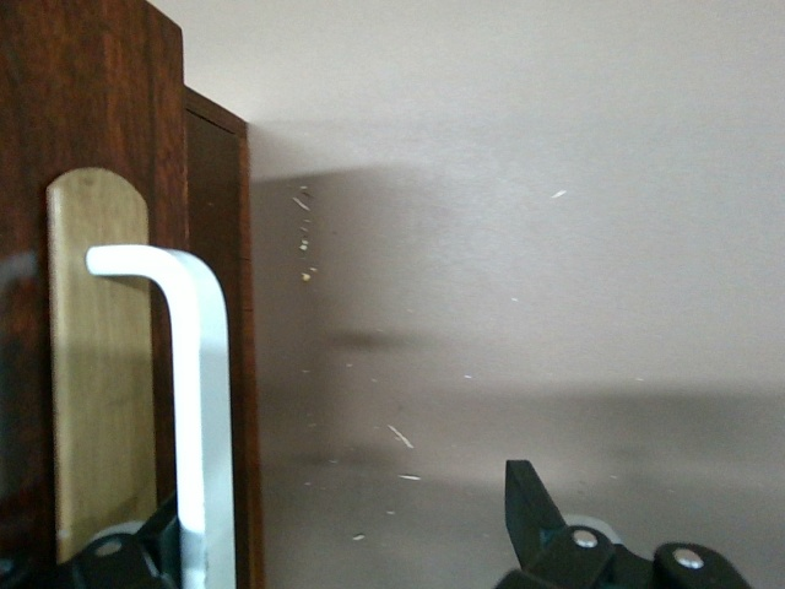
Operator: What lateral correction lines the TCP up with the handle at (198,368)? Report lengths in centimeters. Roughly is fine. Say it as you would aloud.
Robot: left four centimetres
Operator: Per the end effector's camera, does it need to go up or down to point at the handle at (198,368)?
Robot: up
